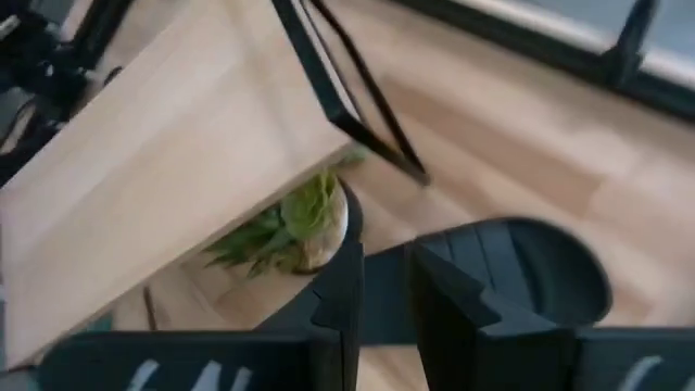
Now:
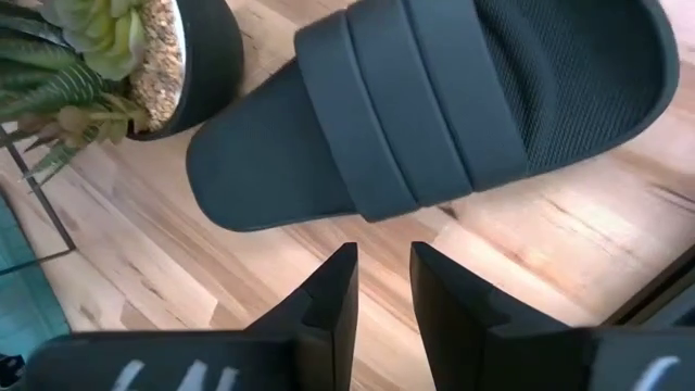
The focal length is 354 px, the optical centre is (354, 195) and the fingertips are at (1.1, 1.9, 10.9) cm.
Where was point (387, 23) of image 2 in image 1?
[468, 241]
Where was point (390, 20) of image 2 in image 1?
[470, 239]
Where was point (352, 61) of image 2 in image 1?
[448, 254]
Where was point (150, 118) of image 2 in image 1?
[306, 265]
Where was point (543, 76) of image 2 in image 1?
[548, 281]
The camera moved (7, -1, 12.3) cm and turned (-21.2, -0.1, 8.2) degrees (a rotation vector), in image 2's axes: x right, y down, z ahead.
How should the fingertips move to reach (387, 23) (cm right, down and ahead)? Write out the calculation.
Same point in image 1: (468, 241)
Lens distortion: small
Without the rotation = (468, 241) rotated by (21.2, 0.1, -8.2) degrees = (468, 91)
Disparity in x = 468 - 387 = 81 px
Pixels from centre = 468 - 354 = 114 px
Depth = (focal length * move right - pixels from centre * move ahead) / disparity = (354 * 7 - 114 * 12.3) / 81 = (2478 - 1402.2) / 81 = 1075.8 / 81 = 13.3 cm
Right of the camera = (x - centre x) * depth / focal length = (387 - 354) * 13.3 / 354 = 1.2 cm
Down from the camera = (y - centre y) * depth / focal length = (23 - 195) * 13.3 / 354 = -6.5 cm
From the fingertips = (right, down, depth) - fingertips = (1.2, -6.5, 13.3) - (1.1, 1.9, 10.9) = (0.1, -8.4, 2.4) cm
Would the fingertips close on that exact spot? no
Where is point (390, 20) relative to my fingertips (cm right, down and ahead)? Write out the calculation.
Same point in image 1: (470, 239)
Lens distortion: small
Without the rotation = (470, 239) rotated by (21.2, 0.1, -8.2) degrees = (470, 88)
Disparity in x = 470 - 390 = 80 px
Pixels from centre = 470 - 354 = 116 px
Depth = (focal length * move right - pixels from centre * move ahead) / disparity = (354 * 7 - 116 * 12.3) / 80 = (2478 - 1426.8) / 80 = 1051.2 / 80 = 13.1 cm
Right of the camera = (x - centre x) * depth / focal length = (390 - 354) * 13.1 / 354 = 1.3 cm
Down from the camera = (y - centre y) * depth / focal length = (20 - 195) * 13.1 / 354 = -6.5 cm
From the fingertips = (right, down, depth) - fingertips = (1.3, -6.5, 13.1) - (1.1, 1.9, 10.9) = (0.2, -8.4, 2.2) cm
Would the fingertips close on that exact spot? no
